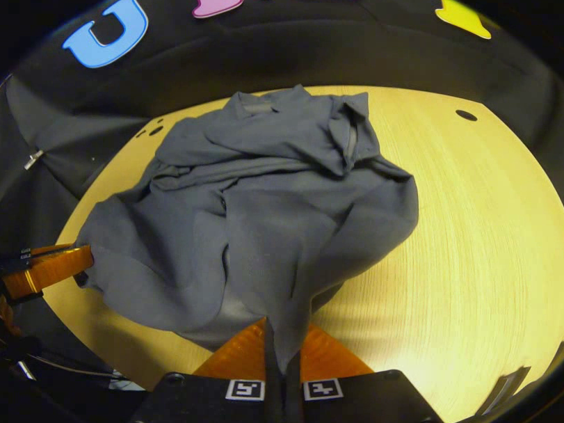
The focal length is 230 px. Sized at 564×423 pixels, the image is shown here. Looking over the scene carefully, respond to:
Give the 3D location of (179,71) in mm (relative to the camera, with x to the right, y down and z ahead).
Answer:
(-288, -463, 467)

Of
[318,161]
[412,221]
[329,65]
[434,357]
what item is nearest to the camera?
[434,357]

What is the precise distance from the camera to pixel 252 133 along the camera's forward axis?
1.027ft

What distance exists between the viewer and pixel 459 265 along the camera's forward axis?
172 mm

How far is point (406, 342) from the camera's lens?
0.141 metres

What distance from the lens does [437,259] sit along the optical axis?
18.4cm

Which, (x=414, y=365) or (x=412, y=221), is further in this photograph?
(x=412, y=221)

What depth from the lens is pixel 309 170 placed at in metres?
0.301

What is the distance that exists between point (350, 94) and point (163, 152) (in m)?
0.448

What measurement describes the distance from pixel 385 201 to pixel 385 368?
7.97 inches

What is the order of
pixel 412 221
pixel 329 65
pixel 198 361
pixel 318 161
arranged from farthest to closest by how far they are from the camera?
pixel 329 65, pixel 318 161, pixel 412 221, pixel 198 361

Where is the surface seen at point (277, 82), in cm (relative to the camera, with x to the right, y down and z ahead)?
(-0.9, -41.2, 52.8)

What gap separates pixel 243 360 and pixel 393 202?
0.768ft

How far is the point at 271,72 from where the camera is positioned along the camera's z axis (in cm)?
49.0

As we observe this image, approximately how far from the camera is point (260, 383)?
2.32 inches

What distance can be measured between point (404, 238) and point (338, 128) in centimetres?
19.1

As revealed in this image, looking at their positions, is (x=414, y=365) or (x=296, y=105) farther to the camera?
(x=296, y=105)

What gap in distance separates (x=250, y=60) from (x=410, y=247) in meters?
0.581

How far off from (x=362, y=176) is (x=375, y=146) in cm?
4.9

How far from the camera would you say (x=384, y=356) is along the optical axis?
0.139 meters

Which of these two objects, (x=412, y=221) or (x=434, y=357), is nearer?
(x=434, y=357)

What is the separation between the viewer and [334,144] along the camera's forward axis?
27.8cm

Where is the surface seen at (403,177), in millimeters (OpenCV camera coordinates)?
(151, -50, 248)
